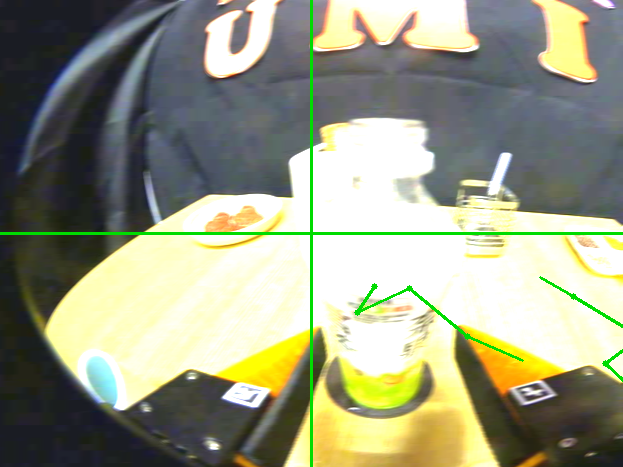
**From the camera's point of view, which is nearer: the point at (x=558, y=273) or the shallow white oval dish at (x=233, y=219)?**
Of the two, the point at (x=558, y=273) and the shallow white oval dish at (x=233, y=219), the one nearest the camera is the point at (x=558, y=273).

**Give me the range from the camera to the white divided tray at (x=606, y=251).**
Measured from the camera, the white divided tray at (x=606, y=251) is 0.202 m away.

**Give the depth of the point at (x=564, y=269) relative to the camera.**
The depth at the point at (x=564, y=269) is 0.231 m.

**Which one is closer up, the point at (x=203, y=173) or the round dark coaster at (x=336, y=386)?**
Of the two, the point at (x=203, y=173) and the round dark coaster at (x=336, y=386), the one nearest the camera is the round dark coaster at (x=336, y=386).

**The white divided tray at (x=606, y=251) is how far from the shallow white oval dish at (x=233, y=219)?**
Going straight from the shallow white oval dish at (x=233, y=219) to the white divided tray at (x=606, y=251) covers 0.683 m.

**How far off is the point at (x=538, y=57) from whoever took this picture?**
The point at (x=538, y=57) sits 0.237 m from the camera.

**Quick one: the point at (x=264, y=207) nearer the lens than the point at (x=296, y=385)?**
No

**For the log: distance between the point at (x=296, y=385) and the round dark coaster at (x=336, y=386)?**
The Euclidean distance from the point at (x=296, y=385) to the round dark coaster at (x=336, y=386) measures 0.113 m.

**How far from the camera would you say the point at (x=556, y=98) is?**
Along the camera's viewing axis, the point at (x=556, y=98) is 0.266 m out.

